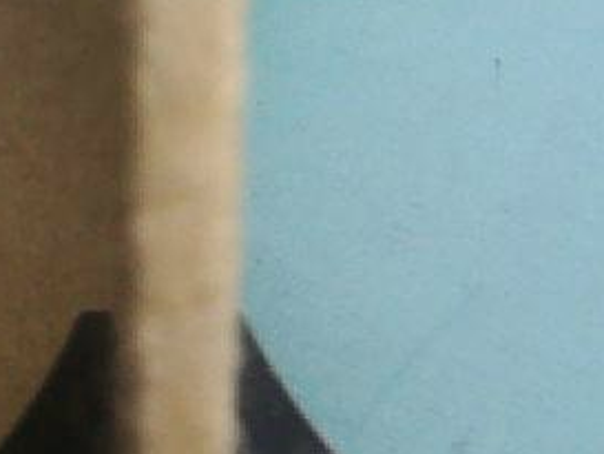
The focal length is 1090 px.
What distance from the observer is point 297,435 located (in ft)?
0.307

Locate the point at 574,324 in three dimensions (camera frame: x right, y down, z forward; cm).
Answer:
(9.6, 3.4, 41.8)

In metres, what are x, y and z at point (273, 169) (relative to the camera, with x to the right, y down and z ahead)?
(-0.011, -0.022, 0.421)

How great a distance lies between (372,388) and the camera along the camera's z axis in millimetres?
406

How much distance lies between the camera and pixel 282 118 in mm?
426

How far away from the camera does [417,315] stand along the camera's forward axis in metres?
0.414

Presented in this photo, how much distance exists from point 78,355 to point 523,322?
32.8 cm

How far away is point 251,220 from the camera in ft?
1.365

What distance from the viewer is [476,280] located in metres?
0.419

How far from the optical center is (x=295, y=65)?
16.98 inches

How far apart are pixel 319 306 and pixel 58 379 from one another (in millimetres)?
312

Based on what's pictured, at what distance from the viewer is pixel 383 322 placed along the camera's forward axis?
41.2 centimetres

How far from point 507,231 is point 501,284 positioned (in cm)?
2.0

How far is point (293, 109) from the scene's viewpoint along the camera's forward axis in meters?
0.427

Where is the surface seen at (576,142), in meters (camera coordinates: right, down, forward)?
(0.103, -0.033, 0.434)
